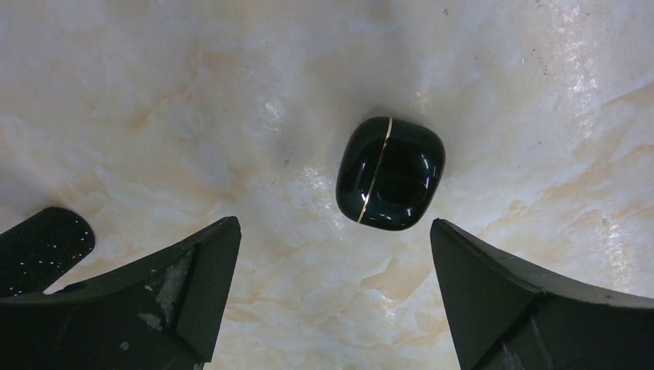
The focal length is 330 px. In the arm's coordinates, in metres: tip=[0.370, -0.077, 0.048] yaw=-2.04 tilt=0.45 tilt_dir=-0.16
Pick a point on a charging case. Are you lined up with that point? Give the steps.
Charging case: at (391, 173)
Going straight down, the gripper lands at: (336, 212)
Error right in the image: about 0.024 m
Error up in the image: about 0.024 m
Image right, in the arm's axes = (cos(yaw), sin(yaw)) = (cos(-2.04), sin(-2.04)) = (-0.452, -0.892)
Image up, in the arm's axes = (-sin(yaw), cos(yaw)) = (0.892, -0.452)
Move = error right * image right + error up * image up = 0.024 * (-0.452, -0.892) + 0.024 * (0.892, -0.452) = (0.011, -0.032) m
Target = tip + move = (0.370, -0.077) + (0.011, -0.032) = (0.381, -0.109) m
Distance to move = sqrt(0.011^2 + (-0.032)^2) = 0.034 m
Lined up (within 0.02 m)? 0.034 >= 0.02, so no
